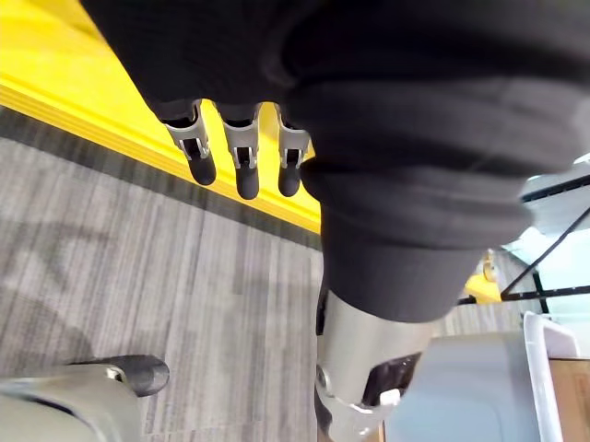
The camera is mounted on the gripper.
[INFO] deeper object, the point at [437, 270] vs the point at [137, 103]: the point at [137, 103]
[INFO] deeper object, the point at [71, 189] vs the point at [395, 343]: the point at [71, 189]
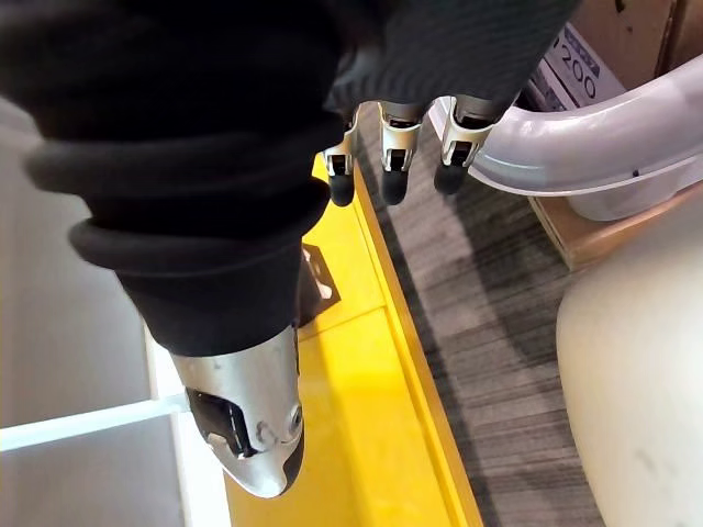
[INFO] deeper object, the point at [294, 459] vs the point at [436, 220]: the point at [436, 220]
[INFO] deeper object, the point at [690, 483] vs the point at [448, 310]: the point at [448, 310]
